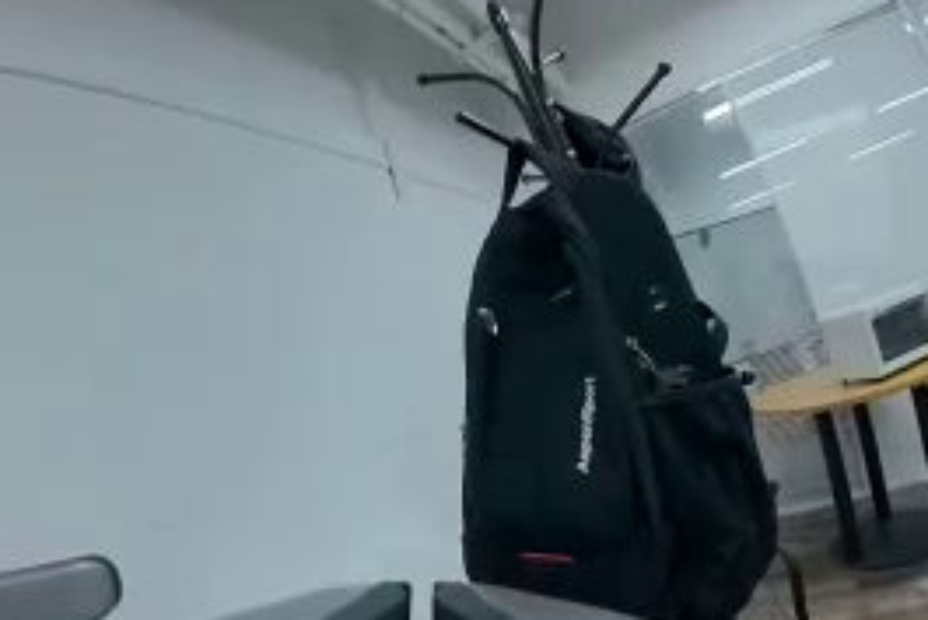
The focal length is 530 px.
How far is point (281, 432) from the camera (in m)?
1.373
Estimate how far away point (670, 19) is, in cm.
274.2
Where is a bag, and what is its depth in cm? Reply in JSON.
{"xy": [614, 478], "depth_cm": 47.4}
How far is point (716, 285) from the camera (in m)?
3.032
